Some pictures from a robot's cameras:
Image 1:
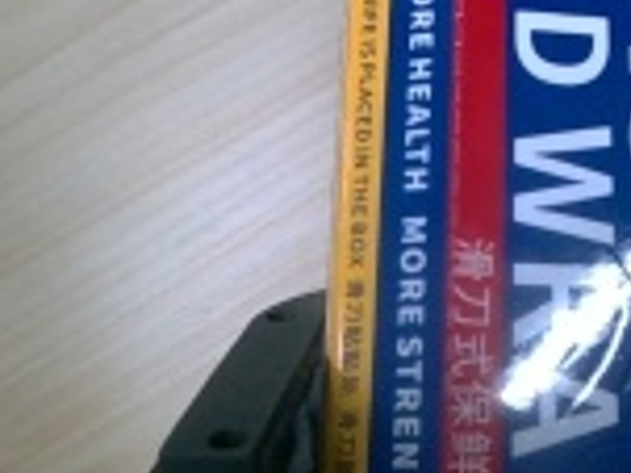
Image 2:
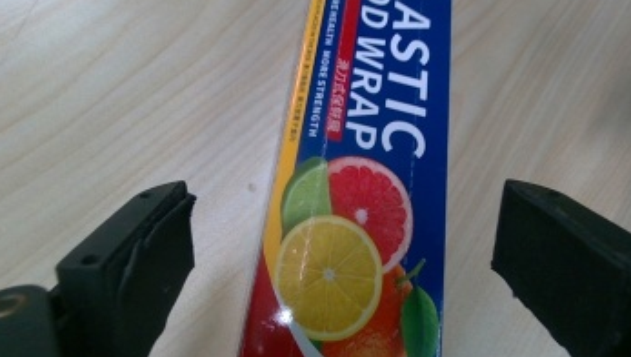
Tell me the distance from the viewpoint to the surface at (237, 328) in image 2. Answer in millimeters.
145 millimetres
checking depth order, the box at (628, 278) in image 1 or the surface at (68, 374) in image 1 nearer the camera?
the box at (628, 278) in image 1
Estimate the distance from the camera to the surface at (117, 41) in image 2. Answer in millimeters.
176 millimetres
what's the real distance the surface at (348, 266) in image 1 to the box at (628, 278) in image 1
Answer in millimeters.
28 millimetres
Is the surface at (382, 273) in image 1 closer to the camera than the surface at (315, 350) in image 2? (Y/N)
Y
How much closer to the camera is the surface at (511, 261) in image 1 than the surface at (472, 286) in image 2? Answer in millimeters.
77 millimetres
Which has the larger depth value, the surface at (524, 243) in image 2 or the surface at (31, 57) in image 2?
the surface at (31, 57) in image 2
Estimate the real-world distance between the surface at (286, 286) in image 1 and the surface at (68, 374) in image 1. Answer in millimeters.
68 millimetres
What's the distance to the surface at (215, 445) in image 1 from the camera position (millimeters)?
75 millimetres
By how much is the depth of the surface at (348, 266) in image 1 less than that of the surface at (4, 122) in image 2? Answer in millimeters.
61 millimetres
